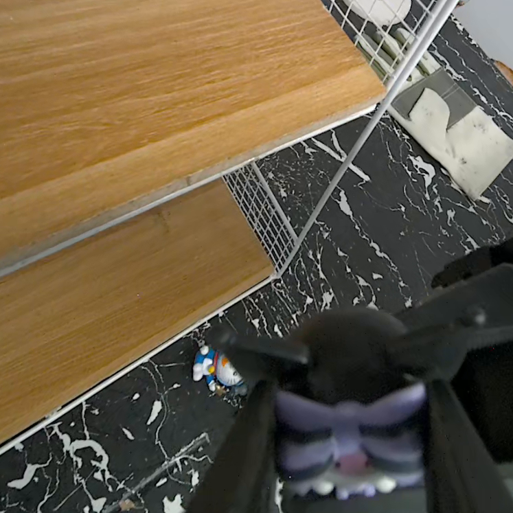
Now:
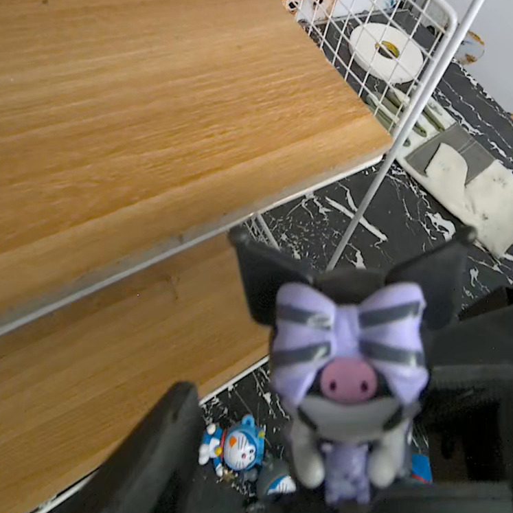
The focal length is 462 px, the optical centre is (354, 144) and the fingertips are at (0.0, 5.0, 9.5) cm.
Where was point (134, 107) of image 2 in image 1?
[135, 50]
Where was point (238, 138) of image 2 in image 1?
[239, 84]
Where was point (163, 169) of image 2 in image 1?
[168, 114]
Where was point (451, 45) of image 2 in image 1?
[451, 0]
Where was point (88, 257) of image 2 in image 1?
[103, 197]
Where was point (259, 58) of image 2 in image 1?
[257, 2]
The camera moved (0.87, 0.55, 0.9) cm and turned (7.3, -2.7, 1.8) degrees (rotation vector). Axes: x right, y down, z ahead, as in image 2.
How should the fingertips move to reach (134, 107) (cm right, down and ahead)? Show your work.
Same point in image 1: (135, 50)
Lens distortion: small
Without the rotation = (135, 50) rotated by (-7.3, 2.7, -1.8) degrees = (163, 118)
Parallax in x = 163 - 134 = 29 px
Pixels from centre = 163 - 354 = -191 px
Depth = (focal length * move right - pixels from centre * move ahead) / parallax = (462 * 0.87 - (-191) * 0.9) / 29 = (401.94 - (-171.9)) / 29 = 573.84 / 29 = 19.8 cm
Right of the camera = (x - centre x) * depth / focal length = (134 - 354) * 19.8 / 462 = -9.4 cm
Down from the camera = (y - centre y) * depth / focal length = (107 - 144) * 19.8 / 462 = -1.6 cm
Offset = (right, down, depth) - fingertips = (-9.4, -1.6, 19.8) - (0.0, 5.0, 9.5) = (-9.4, -6.6, 10.3) cm
Is that point where the fingertips would close? no
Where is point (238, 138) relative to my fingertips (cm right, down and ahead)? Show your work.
Same point in image 1: (239, 84)
Lens distortion: small
Without the rotation = (239, 84) rotated by (-7.3, 2.7, -1.8) degrees = (262, 147)
Parallax in x = 262 - 238 = 24 px
Pixels from centre = 262 - 354 = -92 px
Depth = (focal length * move right - pixels from centre * move ahead) / parallax = (462 * 0.87 - (-92) * 0.9) / 24 = (401.94 - (-82.8)) / 24 = 484.74 / 24 = 20.2 cm
Right of the camera = (x - centre x) * depth / focal length = (238 - 354) * 20.2 / 462 = -5.1 cm
Down from the camera = (y - centre y) * depth / focal length = (138 - 144) * 20.2 / 462 = -0.3 cm
Offset = (right, down, depth) - fingertips = (-5.1, -0.3, 20.2) - (0.0, 5.0, 9.5) = (-5.1, -5.3, 10.7) cm
Is that point where the fingertips would close? no
